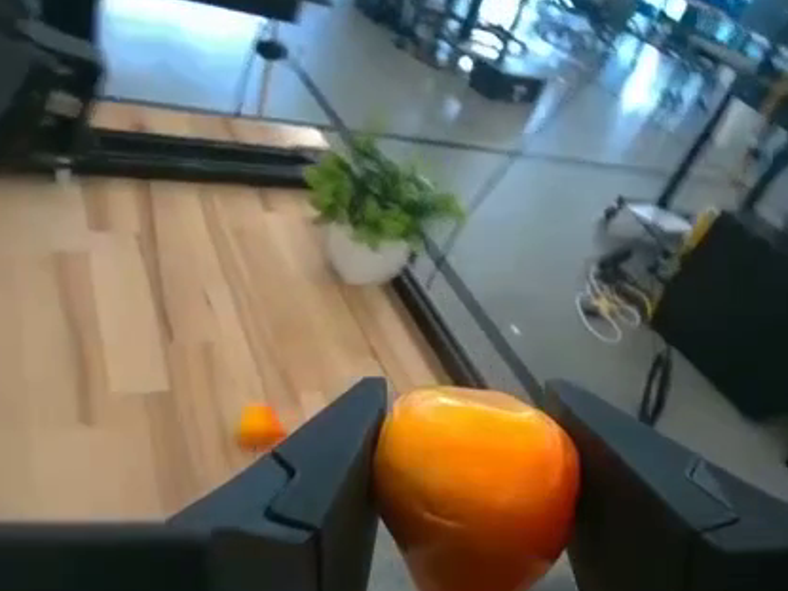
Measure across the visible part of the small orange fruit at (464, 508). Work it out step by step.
Physical span ≈ 2.7 cm
Opposite edges: (380, 508), (574, 508)
Span in pixels = 574 - 380 = 194 px
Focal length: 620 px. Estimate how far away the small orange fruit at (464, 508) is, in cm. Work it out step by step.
Distance from the camera = focal length * physical span / span in pixels = 620 * 2.7 / 194 = 8.6 cm
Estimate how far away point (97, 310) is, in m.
0.513
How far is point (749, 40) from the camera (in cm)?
274.4
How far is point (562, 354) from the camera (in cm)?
228.2
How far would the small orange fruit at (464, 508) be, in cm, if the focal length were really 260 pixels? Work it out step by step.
Distance from the camera = focal length * physical span / span in pixels = 260 * 2.7 / 194 = 3.6 cm
